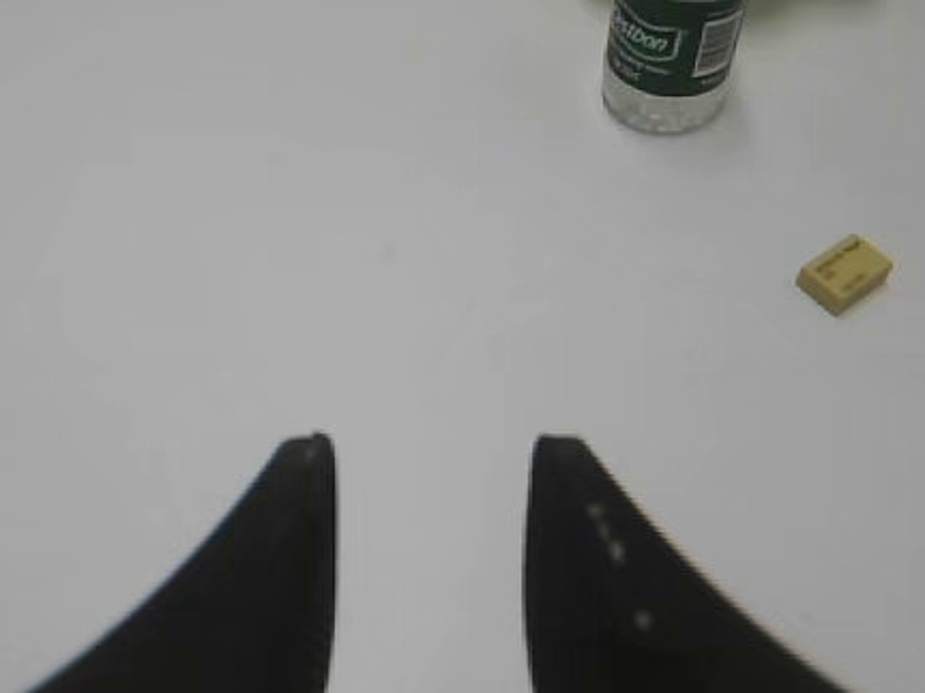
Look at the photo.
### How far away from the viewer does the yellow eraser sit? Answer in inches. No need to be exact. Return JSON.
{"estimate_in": 17}

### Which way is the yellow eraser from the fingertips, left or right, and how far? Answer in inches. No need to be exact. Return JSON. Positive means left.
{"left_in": -7}

